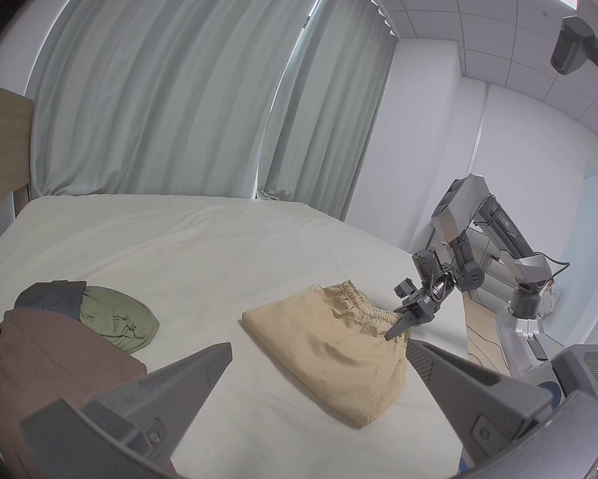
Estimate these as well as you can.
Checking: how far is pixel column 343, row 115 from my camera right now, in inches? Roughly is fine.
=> 65
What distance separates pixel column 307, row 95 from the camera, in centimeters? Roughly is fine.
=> 127
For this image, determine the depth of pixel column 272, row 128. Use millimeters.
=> 1270
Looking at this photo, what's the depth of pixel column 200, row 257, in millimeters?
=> 465
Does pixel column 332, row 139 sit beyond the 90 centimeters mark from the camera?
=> yes
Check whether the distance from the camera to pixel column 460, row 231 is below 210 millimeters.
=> no
